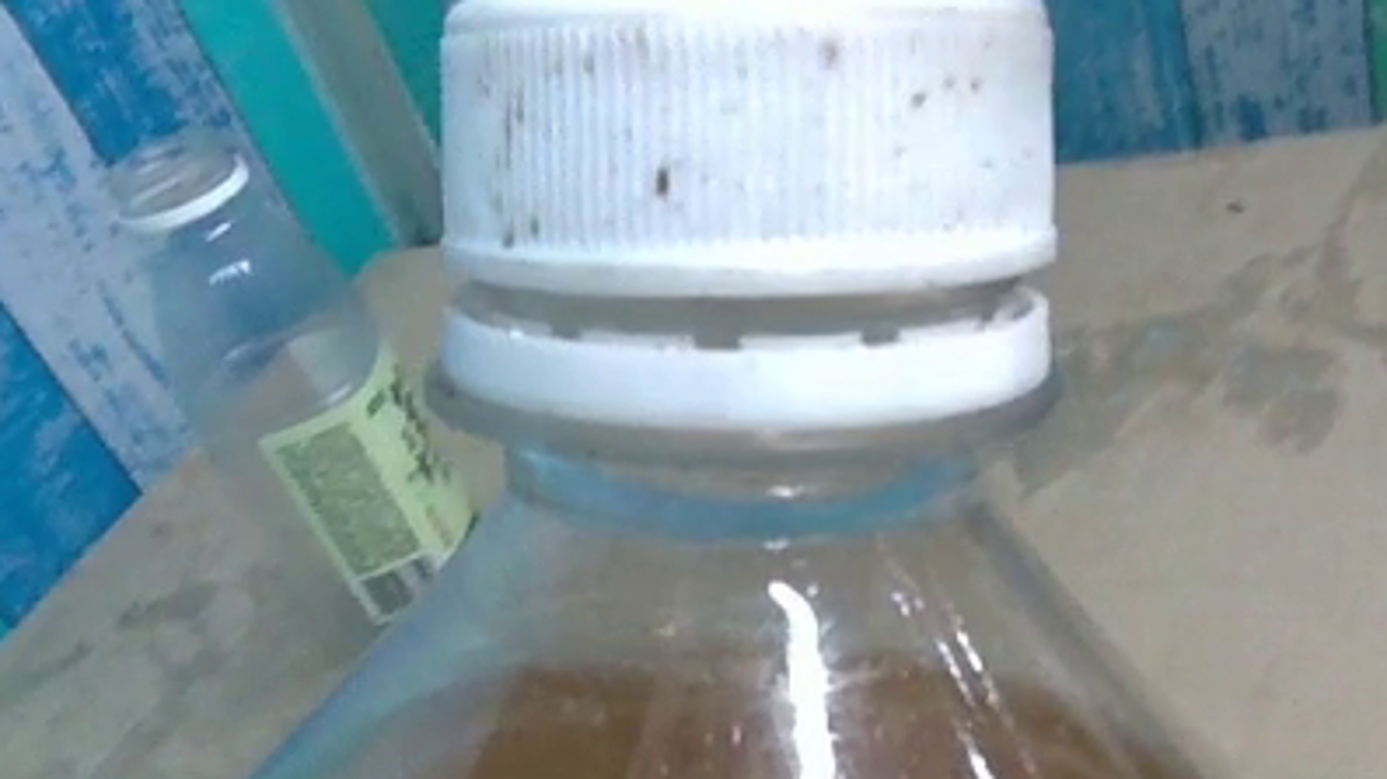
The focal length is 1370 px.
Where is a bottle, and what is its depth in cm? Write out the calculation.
Pixel: (288, 379)
Opposite edges: (196, 426), (372, 320)
Span in the image = sqrt((372 - 196)^2 + (426 - 320)^2) = 205 px
True span: about 6.3 cm
Depth = focal length * true span / span in the image = 1370 * 6.3 / 205 = 42.1 cm
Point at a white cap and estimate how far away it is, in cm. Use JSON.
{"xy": [700, 148], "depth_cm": 5.6}
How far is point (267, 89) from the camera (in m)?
0.79
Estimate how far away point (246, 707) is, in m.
0.51
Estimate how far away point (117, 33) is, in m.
0.70
